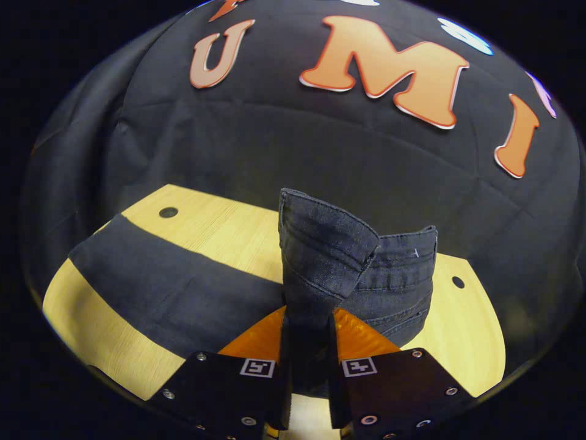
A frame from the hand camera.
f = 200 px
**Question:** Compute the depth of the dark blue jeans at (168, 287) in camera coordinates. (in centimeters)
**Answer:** The dark blue jeans at (168, 287) is at a depth of 27.1 cm.

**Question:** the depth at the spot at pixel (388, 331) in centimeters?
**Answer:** The spot at pixel (388, 331) has a depth from the camera of 12.6 cm.

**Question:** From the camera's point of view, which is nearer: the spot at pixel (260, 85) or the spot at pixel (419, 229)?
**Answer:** Of the spot at pixel (419, 229) and the spot at pixel (260, 85), the one nearer the lens is the spot at pixel (260, 85).

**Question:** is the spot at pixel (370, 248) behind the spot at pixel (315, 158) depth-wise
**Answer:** No

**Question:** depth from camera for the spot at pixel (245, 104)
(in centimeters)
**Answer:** From the viewpoint of this photo, the spot at pixel (245, 104) is 41.6 cm away.

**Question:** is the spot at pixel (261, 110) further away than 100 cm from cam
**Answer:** No

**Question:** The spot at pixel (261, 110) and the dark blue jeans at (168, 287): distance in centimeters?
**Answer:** The estimated distance from the dark blue jeans at (168, 287) to the spot at pixel (261, 110) is 48.1 cm.

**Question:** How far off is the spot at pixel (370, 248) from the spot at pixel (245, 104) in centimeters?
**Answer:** Measured in 3D, the distance from the spot at pixel (245, 104) to the spot at pixel (370, 248) is 50.1 cm.

